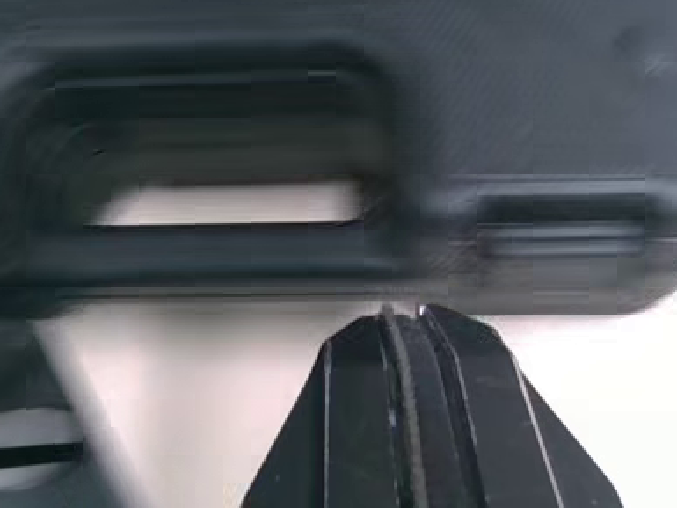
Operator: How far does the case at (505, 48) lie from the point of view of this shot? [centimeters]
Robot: Depth: 14.6 cm.
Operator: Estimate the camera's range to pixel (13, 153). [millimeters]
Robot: Somewhere near 162 mm.
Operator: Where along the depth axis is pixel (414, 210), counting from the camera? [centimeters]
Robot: Maybe 14.1 cm.
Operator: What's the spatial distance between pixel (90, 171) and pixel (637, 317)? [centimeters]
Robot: roughly 15.0 cm
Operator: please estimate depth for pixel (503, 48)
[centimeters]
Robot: 14.6 cm or so.
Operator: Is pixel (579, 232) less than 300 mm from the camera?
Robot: yes
